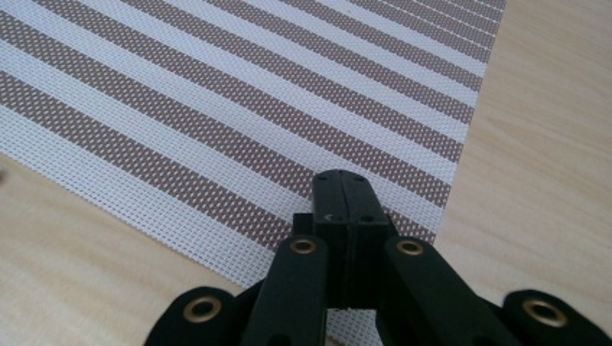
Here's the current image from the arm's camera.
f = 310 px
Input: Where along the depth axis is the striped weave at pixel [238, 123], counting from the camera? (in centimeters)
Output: 12.8 centimeters
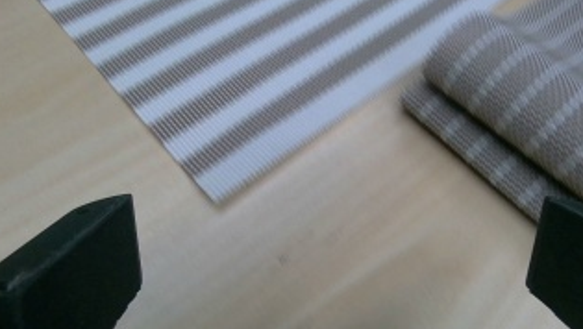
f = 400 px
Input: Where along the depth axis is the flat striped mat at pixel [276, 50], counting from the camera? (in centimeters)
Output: 19.4 centimeters
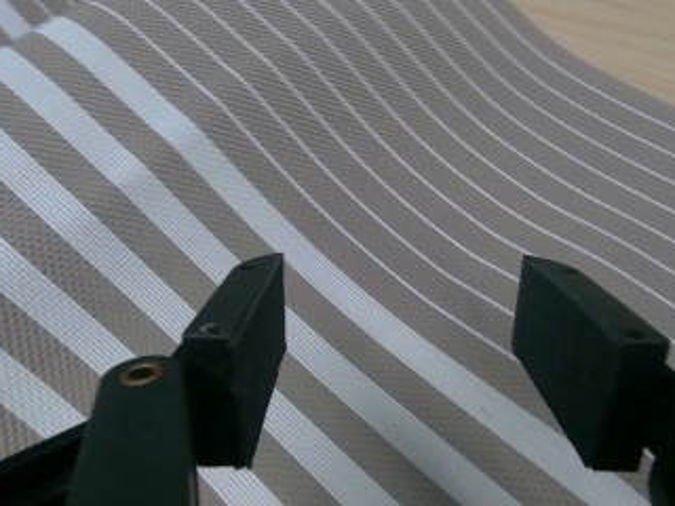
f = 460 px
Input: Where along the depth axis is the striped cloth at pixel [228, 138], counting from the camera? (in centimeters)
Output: 20.8 centimeters
